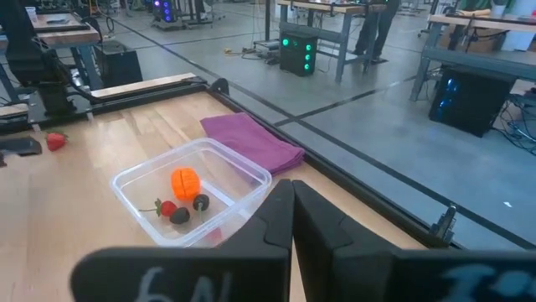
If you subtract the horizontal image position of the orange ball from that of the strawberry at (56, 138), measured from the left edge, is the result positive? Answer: no
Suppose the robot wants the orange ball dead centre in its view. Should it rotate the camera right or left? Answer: left
